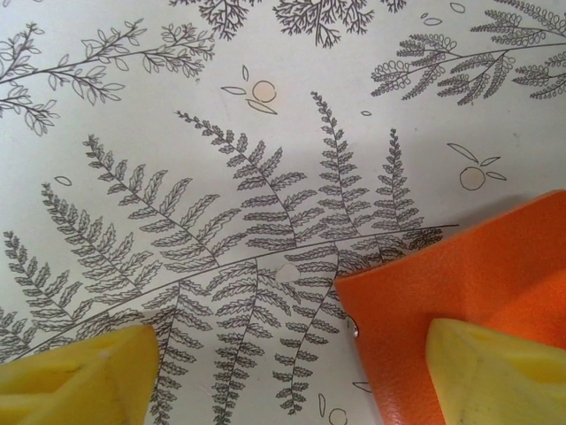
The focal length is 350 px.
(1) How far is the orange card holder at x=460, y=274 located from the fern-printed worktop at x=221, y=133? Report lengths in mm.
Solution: 81 mm
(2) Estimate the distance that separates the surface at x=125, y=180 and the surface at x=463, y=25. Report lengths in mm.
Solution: 123 mm
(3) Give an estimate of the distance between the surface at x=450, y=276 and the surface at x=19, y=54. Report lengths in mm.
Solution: 145 mm
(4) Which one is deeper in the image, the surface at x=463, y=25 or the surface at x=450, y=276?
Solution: the surface at x=463, y=25
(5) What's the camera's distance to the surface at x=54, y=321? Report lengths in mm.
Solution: 103 mm
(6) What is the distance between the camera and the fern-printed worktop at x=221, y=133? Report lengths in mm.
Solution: 109 mm
